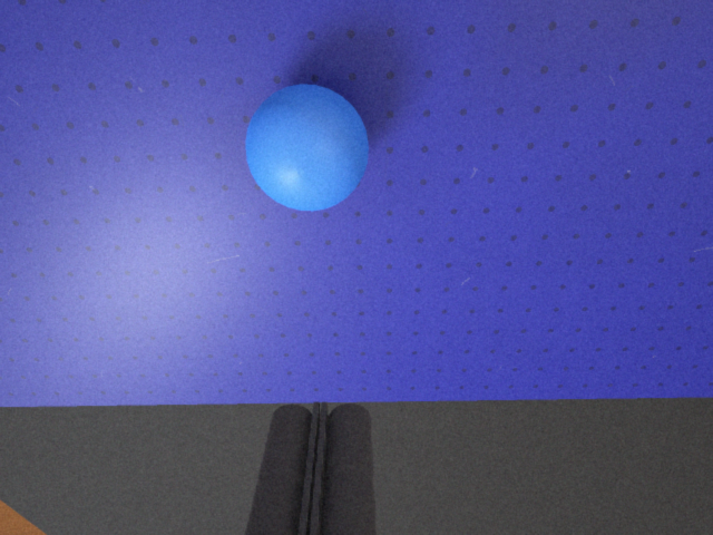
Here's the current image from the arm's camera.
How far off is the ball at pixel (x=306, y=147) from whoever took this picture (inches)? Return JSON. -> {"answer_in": 5.3}
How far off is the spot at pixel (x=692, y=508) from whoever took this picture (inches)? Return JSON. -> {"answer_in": 12.7}
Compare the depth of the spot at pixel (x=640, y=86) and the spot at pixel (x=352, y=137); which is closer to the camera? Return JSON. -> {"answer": "spot at pixel (x=352, y=137)"}
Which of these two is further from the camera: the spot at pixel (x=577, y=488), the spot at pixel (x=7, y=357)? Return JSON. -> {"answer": "spot at pixel (x=577, y=488)"}
